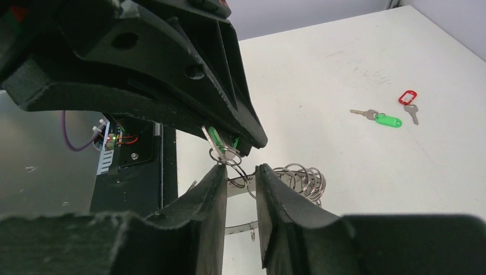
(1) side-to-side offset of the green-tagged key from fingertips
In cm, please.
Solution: About 28.1 cm right.
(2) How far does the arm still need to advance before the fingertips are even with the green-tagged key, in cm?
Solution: Still 25.3 cm.
